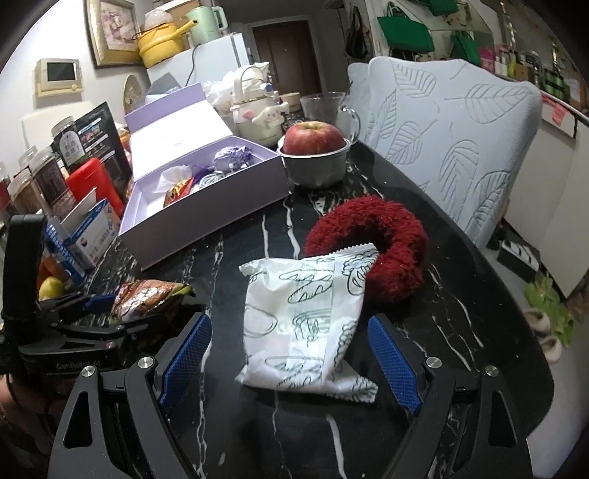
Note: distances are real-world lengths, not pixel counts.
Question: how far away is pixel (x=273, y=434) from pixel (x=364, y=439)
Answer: approx 2.2 inches

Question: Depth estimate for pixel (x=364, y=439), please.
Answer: 3.7 inches.

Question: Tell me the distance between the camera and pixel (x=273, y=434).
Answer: I'd estimate 4.2 inches.

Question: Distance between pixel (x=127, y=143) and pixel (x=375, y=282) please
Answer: About 30.3 inches apart.

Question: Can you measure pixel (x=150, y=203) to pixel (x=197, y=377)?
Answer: Looks like 14.7 inches.

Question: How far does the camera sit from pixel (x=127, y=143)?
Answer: It's roughly 20.3 inches from the lens.

